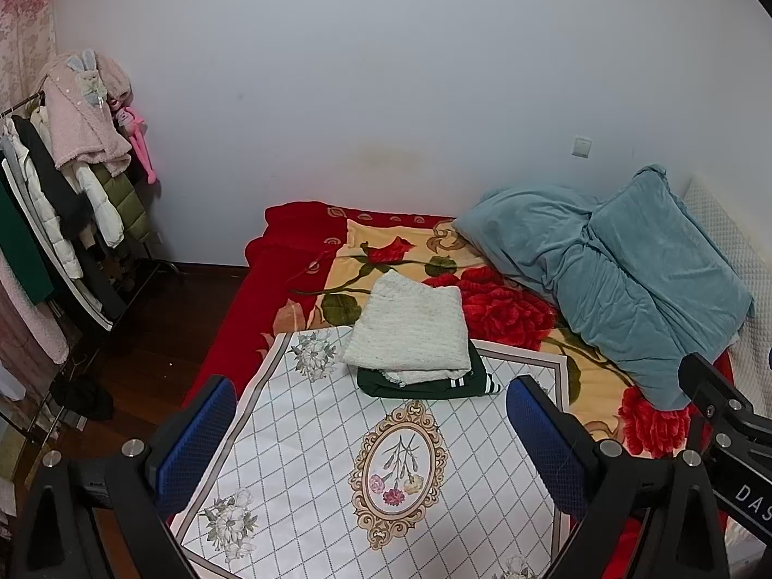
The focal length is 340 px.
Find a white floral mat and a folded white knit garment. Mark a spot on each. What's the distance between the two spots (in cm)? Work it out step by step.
White floral mat: at (312, 455), depth ≈ 65.5 cm
Folded white knit garment: at (408, 327), depth ≈ 73.8 cm
Offset in the image plane ≈ 34.9 cm
Depth offset = 73.8 - 65.5 = 8.3 cm
Straight-line distance = sqrt(offset in the image plane^2 + depth offset^2) = sqrt(34.9^2 + 8.3^2) = 35.9 cm
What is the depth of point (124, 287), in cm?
154.6
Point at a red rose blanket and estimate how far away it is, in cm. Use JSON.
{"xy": [503, 313], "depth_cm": 94.9}
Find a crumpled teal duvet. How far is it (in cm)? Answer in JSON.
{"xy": [623, 270], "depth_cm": 81.3}
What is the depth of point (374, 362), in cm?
69.1
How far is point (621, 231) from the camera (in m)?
0.819
